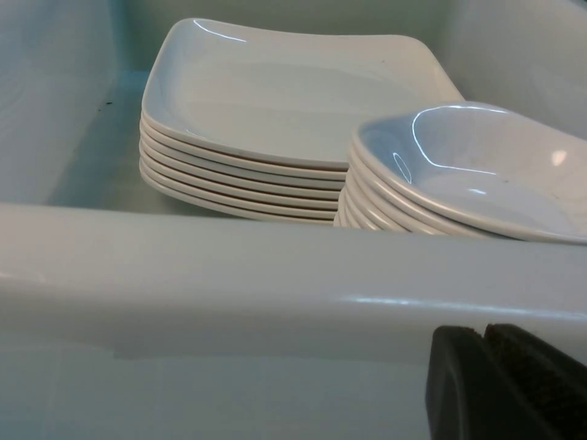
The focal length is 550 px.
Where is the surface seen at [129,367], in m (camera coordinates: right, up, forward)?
(-0.041, -0.037, 0.135)

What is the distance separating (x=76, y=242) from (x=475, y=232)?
0.136 m

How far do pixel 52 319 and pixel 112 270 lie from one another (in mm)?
19

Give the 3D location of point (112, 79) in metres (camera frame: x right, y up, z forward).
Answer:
(-0.182, 0.141, 0.548)

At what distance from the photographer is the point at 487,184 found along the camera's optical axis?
0.272 m

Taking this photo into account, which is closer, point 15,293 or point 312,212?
point 15,293

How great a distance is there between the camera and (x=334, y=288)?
121mm

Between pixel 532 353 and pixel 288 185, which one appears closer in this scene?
pixel 532 353

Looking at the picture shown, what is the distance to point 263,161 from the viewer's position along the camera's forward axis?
1.090 ft

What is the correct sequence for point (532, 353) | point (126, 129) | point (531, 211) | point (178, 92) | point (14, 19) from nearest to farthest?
1. point (532, 353)
2. point (531, 211)
3. point (14, 19)
4. point (178, 92)
5. point (126, 129)

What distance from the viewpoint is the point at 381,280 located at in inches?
4.88

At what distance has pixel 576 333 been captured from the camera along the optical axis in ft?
0.398

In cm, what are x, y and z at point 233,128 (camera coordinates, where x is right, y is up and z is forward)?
(-4.2, 6.4, 38.7)

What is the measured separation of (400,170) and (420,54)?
286 millimetres

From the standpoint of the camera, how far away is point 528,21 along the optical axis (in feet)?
1.454

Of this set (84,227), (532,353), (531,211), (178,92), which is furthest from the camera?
(178,92)

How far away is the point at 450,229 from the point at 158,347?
0.117 meters

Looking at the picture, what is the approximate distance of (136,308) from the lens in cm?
11.9

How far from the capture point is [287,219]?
34.7 centimetres

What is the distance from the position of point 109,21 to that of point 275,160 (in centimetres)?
31.2

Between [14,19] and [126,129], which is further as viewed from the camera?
[126,129]

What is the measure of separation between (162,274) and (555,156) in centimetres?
22.7

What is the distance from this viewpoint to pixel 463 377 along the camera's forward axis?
9.9cm
